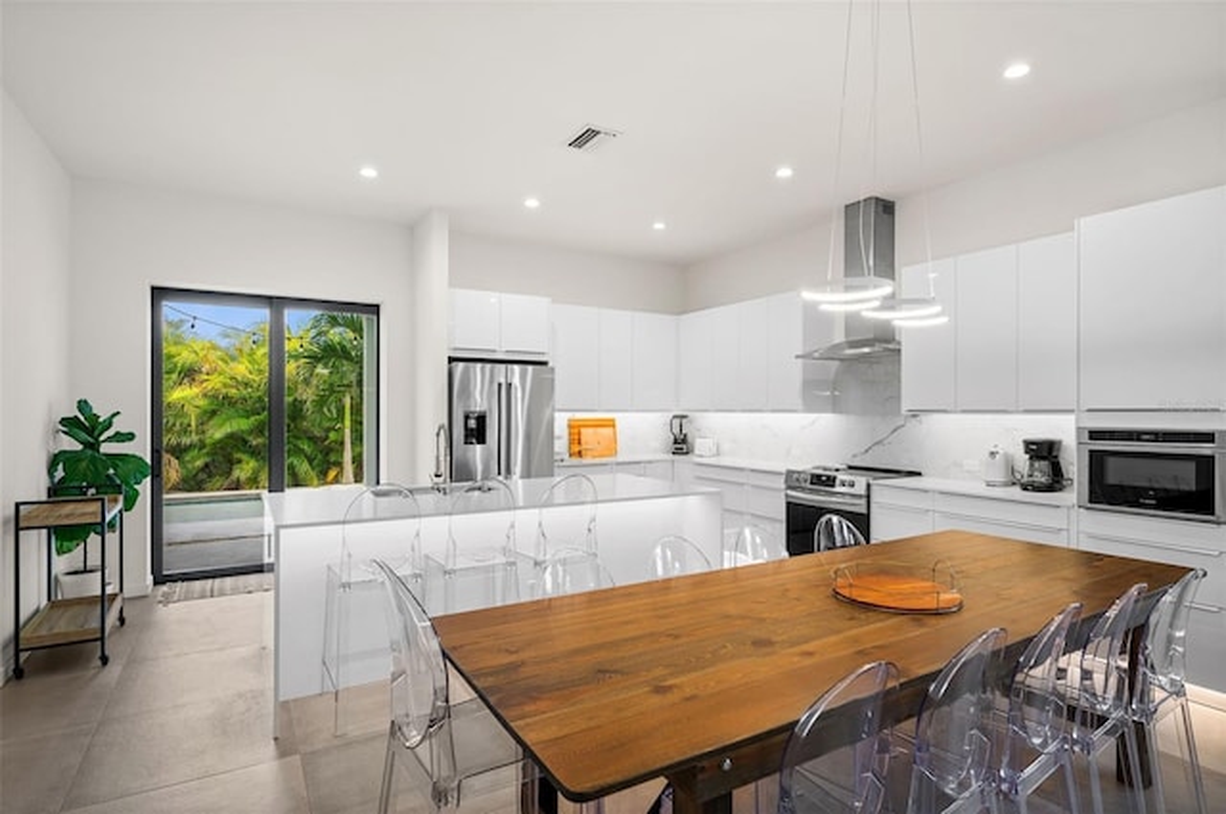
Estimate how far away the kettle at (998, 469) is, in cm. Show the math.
Edges: (998, 446), (998, 486)
Real span ≈ 25.6 cm
Span in the image = 486 - 446 = 40 px
Focal length ≈ 660 px
Depth = focal length · real span / span in the image = 660 · 25.6 / 40 = 422.4 cm
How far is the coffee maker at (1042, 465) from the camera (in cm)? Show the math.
Edges: (1042, 438), (1042, 492)
Real span ≈ 32.6 cm
Span in the image = 492 - 438 = 54 px
Depth = focal length · real span / span in the image = 660 · 32.6 / 54 = 398.4 cm
